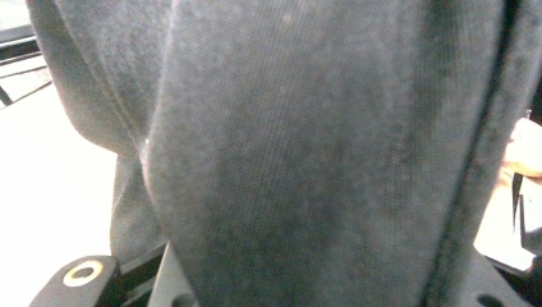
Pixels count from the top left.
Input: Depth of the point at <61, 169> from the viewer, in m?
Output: Somewhere near 0.297 meters.
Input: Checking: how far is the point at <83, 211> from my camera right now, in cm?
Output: I'd say 27.3 centimeters.
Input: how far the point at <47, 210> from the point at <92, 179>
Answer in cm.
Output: Approximately 4.7 centimeters.
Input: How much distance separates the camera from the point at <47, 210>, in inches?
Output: I'd estimate 10.6 inches.
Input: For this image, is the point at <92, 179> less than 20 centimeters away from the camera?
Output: nope
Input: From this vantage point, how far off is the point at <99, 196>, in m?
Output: I'd estimate 0.286 meters.
